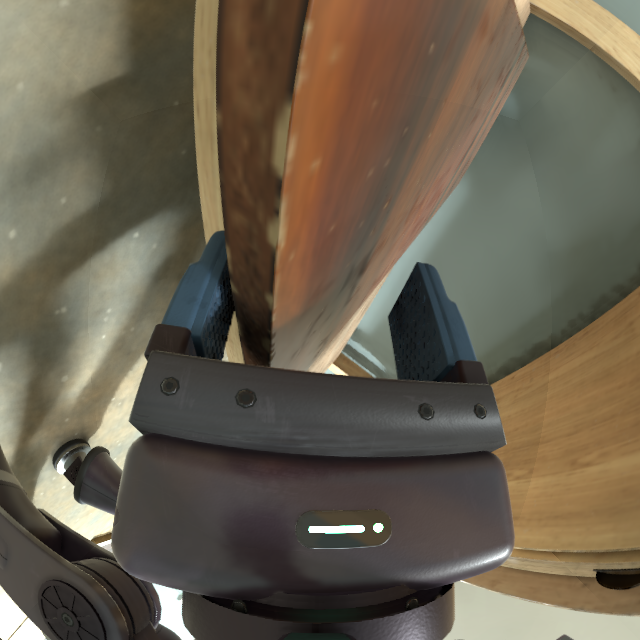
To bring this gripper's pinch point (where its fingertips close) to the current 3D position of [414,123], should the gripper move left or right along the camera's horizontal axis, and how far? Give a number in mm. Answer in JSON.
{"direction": "right", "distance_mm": 26}

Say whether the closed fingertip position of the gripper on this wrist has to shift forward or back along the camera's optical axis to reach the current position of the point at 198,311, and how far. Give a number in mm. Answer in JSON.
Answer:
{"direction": "back", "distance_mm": 48}

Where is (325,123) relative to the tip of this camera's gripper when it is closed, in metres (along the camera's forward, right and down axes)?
(-0.091, 0.000, -0.012)

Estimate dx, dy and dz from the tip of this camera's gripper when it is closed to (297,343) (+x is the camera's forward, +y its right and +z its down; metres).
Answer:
(0.003, -0.011, 0.029)

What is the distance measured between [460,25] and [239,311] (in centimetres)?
11.0

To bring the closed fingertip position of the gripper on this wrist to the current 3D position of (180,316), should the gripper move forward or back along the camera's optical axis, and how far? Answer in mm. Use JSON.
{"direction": "back", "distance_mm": 51}

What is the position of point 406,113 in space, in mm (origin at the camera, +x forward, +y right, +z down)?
(60, 22, -53)

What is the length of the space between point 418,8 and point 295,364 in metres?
0.163

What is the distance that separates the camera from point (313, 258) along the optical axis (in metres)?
0.077

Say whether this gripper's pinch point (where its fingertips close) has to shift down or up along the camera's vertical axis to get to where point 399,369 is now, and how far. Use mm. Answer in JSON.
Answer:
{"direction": "down", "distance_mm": 40}

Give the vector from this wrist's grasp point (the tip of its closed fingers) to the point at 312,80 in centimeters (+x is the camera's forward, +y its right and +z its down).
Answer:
(-10.1, -0.2, -1.2)

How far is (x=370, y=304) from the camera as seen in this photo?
92.6cm

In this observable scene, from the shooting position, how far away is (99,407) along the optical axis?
0.434 metres

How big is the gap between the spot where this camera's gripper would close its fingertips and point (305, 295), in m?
0.038

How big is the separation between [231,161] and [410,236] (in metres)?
0.251

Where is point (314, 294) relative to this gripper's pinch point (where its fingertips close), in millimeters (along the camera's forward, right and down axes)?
(-28, -3, 10)

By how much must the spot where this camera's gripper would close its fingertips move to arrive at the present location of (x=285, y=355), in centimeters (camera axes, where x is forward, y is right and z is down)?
(-0.3, -1.6, 3.4)

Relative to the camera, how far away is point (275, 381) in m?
0.066

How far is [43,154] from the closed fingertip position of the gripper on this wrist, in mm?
277

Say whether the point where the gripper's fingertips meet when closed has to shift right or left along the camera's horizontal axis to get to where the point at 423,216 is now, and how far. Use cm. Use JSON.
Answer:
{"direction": "right", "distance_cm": 9.7}
